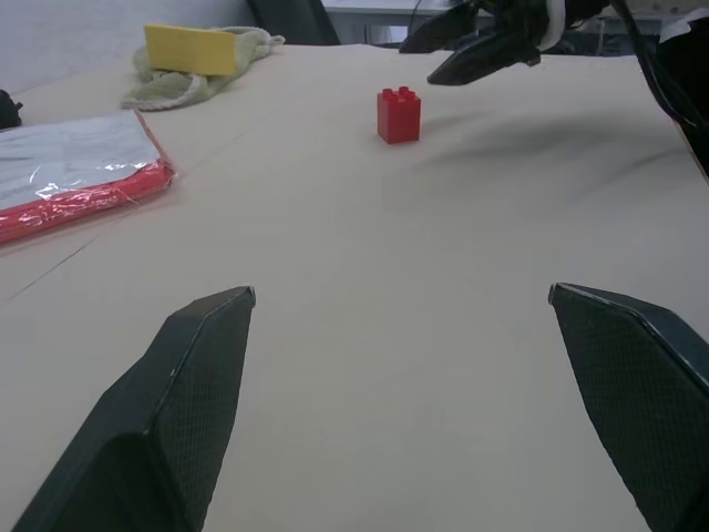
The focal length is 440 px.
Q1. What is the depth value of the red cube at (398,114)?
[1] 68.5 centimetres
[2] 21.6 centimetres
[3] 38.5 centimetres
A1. 3

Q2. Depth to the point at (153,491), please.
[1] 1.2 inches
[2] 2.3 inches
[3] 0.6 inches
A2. 2

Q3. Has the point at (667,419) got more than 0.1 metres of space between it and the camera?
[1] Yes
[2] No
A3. 2

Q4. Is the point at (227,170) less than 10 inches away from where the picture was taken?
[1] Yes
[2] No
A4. 2

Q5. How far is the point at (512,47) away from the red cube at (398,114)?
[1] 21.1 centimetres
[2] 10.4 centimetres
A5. 2

